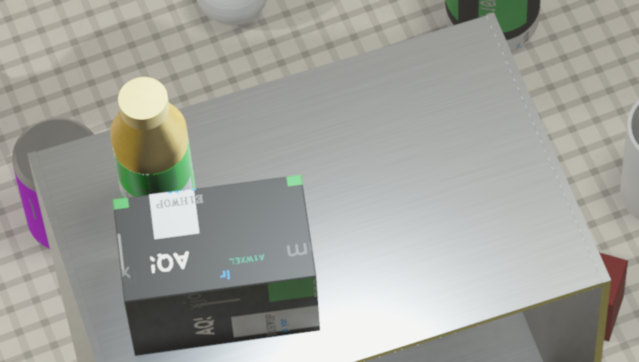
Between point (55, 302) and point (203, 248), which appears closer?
point (203, 248)

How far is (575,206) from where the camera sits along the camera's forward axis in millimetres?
1878

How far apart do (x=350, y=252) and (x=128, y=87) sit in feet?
0.63

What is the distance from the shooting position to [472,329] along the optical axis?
2140mm

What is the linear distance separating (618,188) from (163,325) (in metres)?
0.80

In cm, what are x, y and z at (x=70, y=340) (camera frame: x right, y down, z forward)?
(-21.1, 13.5, 245.6)

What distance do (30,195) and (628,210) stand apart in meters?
0.51

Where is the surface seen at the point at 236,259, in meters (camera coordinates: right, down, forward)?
(-0.051, 0.048, 1.783)

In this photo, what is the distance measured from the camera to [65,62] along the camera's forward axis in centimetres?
259.4

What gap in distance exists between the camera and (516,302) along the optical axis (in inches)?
72.65

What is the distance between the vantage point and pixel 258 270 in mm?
1778

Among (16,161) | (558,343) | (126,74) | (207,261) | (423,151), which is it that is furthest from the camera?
(126,74)

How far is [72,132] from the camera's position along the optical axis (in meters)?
2.43

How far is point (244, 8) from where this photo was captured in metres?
2.56

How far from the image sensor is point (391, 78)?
6.336 ft

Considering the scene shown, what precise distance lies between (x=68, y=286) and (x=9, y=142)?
659 millimetres

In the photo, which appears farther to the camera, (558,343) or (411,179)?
(558,343)
